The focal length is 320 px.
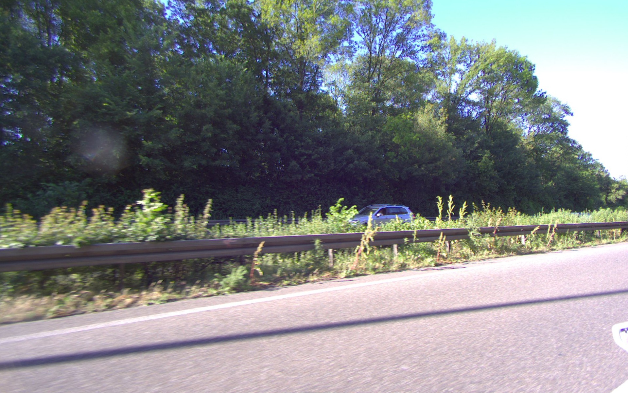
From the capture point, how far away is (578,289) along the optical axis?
5667 millimetres

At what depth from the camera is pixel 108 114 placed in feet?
60.2

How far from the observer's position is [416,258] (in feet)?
25.6

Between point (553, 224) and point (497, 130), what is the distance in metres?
45.6

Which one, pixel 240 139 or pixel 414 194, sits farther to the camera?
pixel 414 194

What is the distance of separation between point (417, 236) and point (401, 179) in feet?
79.8

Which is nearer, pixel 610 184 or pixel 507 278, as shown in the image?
pixel 507 278

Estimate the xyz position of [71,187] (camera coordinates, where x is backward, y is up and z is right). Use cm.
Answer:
(-1687, 57, -1284)

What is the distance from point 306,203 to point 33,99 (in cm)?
1789

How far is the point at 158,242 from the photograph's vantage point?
16.6ft

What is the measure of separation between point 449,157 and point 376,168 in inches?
319

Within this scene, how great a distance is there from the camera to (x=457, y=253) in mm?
8451

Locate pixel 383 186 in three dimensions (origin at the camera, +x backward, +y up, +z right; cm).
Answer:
(-3271, 119, 682)

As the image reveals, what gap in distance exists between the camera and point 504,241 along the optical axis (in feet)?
31.7

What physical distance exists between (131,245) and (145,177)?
1691cm

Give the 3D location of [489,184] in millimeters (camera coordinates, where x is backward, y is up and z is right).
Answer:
(-38406, 1656, 20673)

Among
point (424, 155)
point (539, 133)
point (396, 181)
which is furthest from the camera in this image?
point (539, 133)

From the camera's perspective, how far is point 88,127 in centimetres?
1757

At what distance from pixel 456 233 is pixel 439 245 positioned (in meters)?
1.52

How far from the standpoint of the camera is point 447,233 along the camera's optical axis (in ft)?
28.5

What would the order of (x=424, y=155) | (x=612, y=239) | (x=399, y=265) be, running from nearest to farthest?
1. (x=399, y=265)
2. (x=612, y=239)
3. (x=424, y=155)

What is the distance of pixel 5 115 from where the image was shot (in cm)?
1608

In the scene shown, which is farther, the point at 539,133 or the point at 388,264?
the point at 539,133
